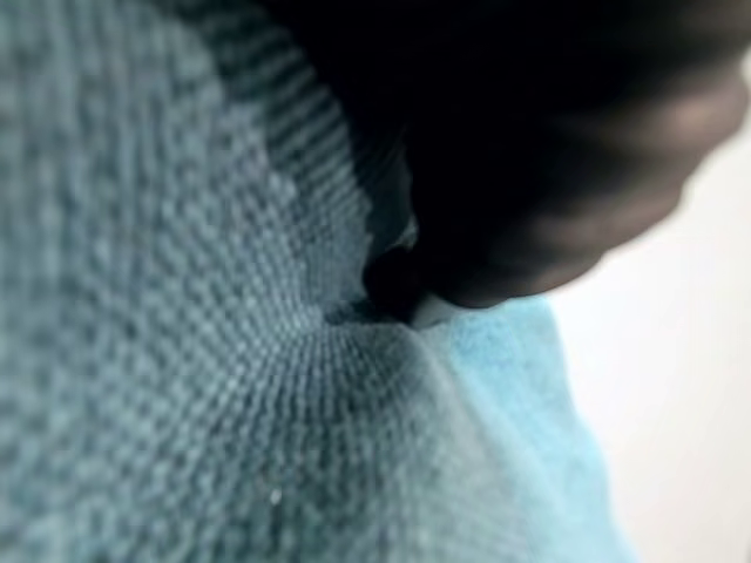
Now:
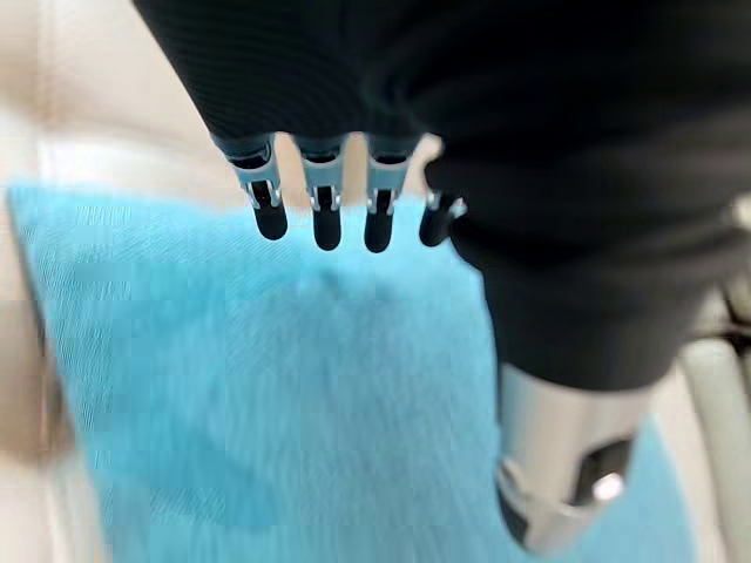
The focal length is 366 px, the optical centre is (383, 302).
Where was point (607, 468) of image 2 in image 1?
moved
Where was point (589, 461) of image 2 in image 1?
moved
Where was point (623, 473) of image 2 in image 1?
moved
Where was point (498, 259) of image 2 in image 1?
on the gripper
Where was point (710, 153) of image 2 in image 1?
moved
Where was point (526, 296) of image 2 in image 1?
on the gripper
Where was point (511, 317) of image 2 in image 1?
on the gripper
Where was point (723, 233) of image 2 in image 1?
moved
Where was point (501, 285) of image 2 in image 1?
on the gripper
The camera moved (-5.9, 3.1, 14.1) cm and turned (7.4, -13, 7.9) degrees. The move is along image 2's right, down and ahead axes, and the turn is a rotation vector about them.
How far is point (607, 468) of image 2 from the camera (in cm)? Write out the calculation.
Same point in image 1: it moved, so can't triangulate
Depth by eye: about 6.1 cm
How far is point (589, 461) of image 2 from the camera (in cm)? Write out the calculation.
Same point in image 1: it moved, so can't triangulate
Depth by eye: about 6.0 cm
